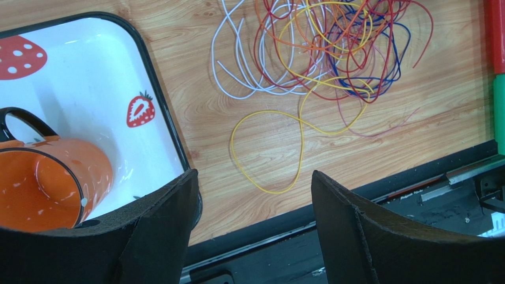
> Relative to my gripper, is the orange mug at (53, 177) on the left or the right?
My answer: left.
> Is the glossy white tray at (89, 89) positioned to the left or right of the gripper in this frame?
Hmm, left.
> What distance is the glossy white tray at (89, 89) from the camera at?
Its depth is about 280 millimeters.
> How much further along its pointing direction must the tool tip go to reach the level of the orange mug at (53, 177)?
68 millimeters forward.
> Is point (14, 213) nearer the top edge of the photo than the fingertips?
No.
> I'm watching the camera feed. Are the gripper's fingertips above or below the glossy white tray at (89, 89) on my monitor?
In the photo, the gripper's fingertips are below the glossy white tray at (89, 89).
